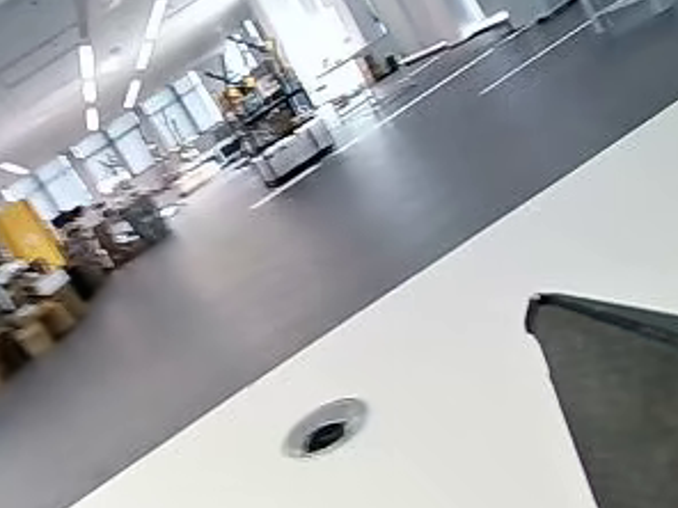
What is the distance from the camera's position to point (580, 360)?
8.4 cm

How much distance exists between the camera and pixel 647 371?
0.071 meters

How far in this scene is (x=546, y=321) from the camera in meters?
0.093

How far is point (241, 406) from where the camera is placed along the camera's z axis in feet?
2.197

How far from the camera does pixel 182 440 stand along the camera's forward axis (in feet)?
2.182

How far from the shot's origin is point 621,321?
7.7 cm

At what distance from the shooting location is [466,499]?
35.6cm

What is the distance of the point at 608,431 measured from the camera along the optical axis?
79 mm
